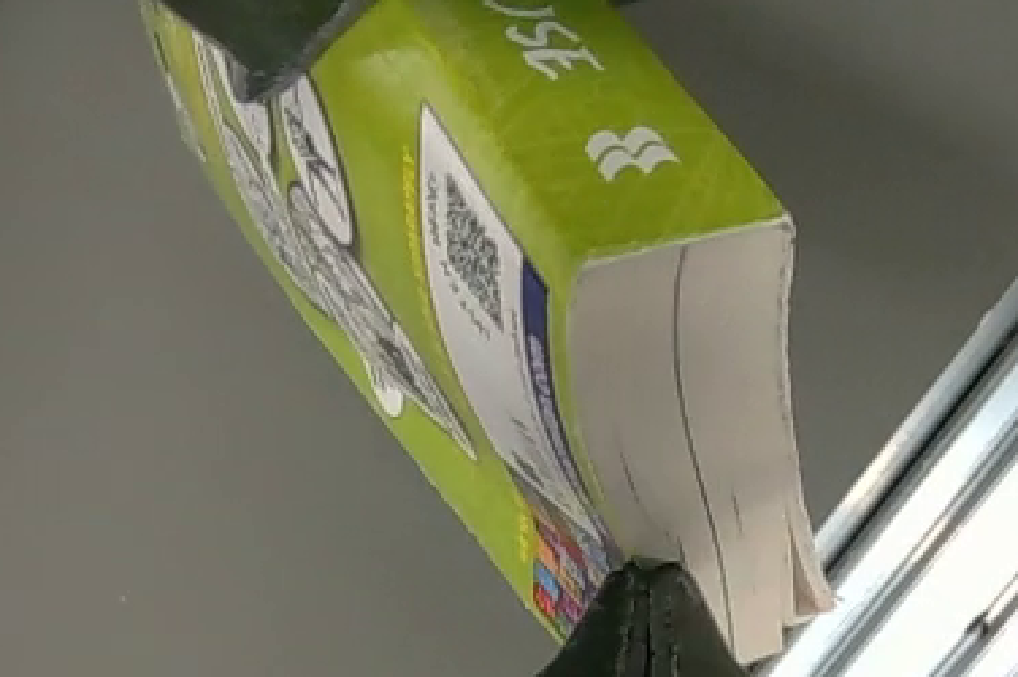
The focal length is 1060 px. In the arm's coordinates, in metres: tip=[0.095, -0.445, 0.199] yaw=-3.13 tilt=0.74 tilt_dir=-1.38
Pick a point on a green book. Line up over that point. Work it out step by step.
Green book: pixel (513, 228)
Where the gripper would land: (753, 439)
Error right in the picture ≈ -0.008 m
Error up in the picture ≈ 0.049 m
Picture right, in the arm's axes = (cos(yaw), sin(yaw)) = (cos(-3.13), sin(-3.13)) = (-1.000, -0.012)
Picture up, in the arm's axes = (-sin(yaw), cos(yaw)) = (0.012, -1.000)
Move = error right · picture right + error up · picture up = -0.008 · (-1.000, -0.012) + 0.049 · (0.012, -1.000) = (0.009, -0.049) m
New position = tip + move = (0.095, -0.445) + (0.009, -0.049) = (0.104, -0.494) m
Length of the move = √(0.009² + (-0.049)²) = 0.050 m
Lined up already (within 0.02 m)? 0.050 ≥ 0.02, so no
